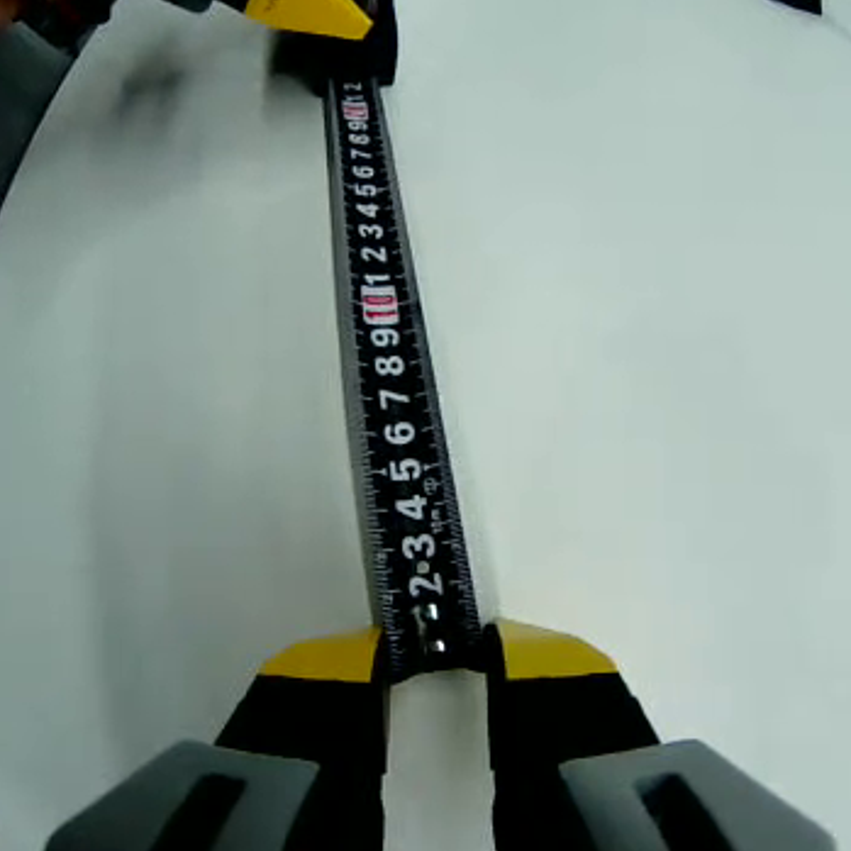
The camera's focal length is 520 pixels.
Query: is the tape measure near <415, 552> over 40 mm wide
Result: no
